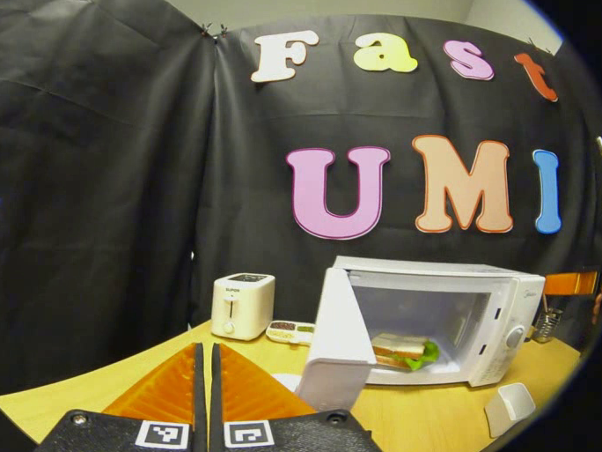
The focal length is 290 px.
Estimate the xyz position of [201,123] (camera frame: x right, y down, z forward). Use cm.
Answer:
(-33.6, -42.0, 90.1)

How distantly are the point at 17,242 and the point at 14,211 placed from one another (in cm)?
6.8

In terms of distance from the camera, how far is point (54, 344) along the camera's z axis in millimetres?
370

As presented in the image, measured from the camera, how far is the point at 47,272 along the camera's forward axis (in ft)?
1.241

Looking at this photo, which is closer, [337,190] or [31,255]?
[31,255]

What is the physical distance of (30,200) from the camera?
1.114 feet

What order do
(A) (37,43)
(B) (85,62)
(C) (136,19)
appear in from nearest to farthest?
(A) (37,43)
(B) (85,62)
(C) (136,19)

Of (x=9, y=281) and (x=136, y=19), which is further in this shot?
(x=136, y=19)

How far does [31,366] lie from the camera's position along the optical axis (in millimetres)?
301

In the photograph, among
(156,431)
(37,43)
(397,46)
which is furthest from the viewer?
(397,46)

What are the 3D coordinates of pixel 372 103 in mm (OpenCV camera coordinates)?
(256, -421, 802)

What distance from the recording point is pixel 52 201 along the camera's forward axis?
1.274ft

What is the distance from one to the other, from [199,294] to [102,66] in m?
0.865

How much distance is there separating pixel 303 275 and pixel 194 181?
1.627ft

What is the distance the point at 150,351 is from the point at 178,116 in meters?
0.777

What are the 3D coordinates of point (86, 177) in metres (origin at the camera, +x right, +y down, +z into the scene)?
(-0.452, -0.123, 0.469)

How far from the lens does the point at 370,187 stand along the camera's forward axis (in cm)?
78.3

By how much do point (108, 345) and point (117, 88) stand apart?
0.765 meters

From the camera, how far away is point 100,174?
506 mm

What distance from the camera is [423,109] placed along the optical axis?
29.79 inches

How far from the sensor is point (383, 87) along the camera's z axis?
0.797 m

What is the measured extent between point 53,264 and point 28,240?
0.270ft

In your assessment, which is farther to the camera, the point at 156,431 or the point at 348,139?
the point at 348,139
